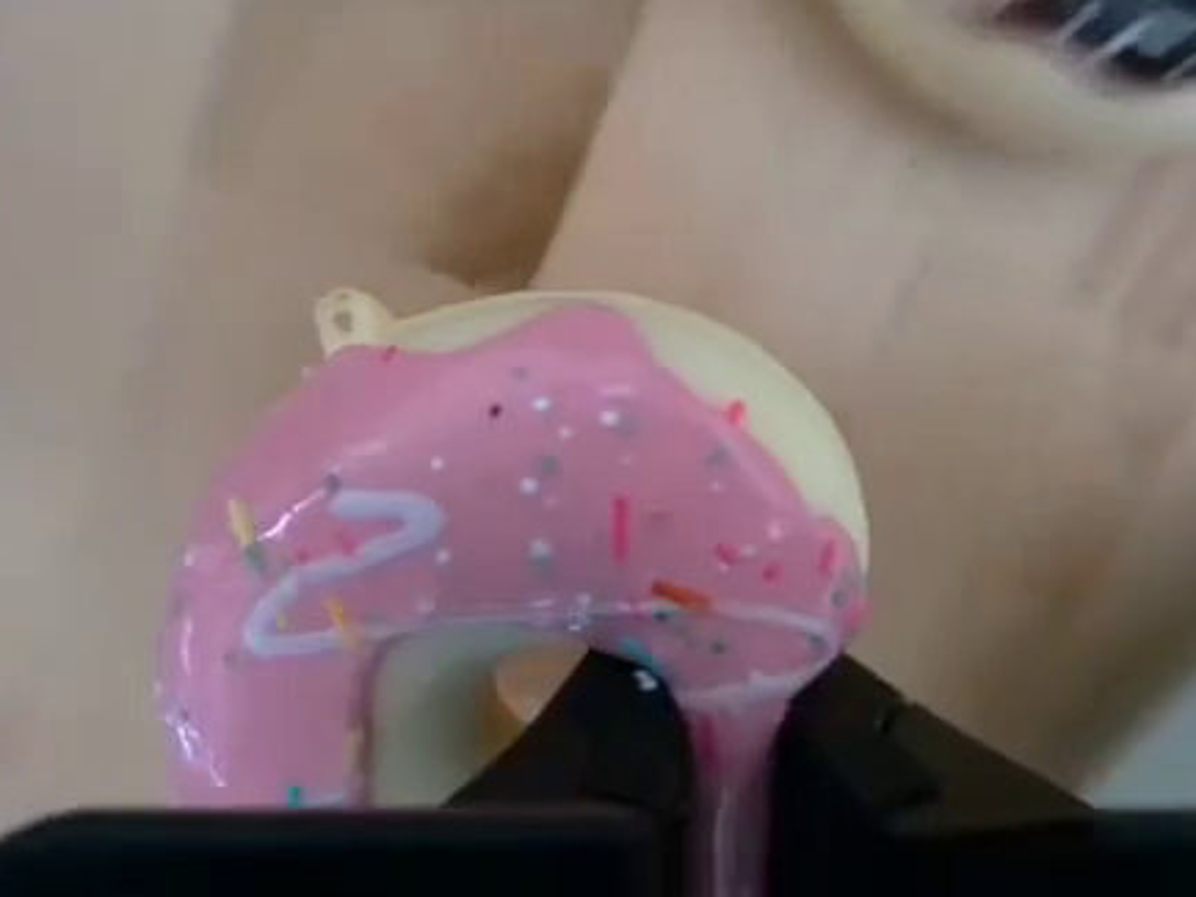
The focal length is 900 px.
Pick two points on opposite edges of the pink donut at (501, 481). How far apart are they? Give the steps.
True size ≈ 6.2 cm
Opposite edges: (208, 499), (810, 675)
Size in pixels = √((810 − 208)² + (675 − 499)²) = 627 px
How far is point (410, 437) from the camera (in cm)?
8.0
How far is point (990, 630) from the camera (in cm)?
14.1
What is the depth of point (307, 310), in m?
0.12
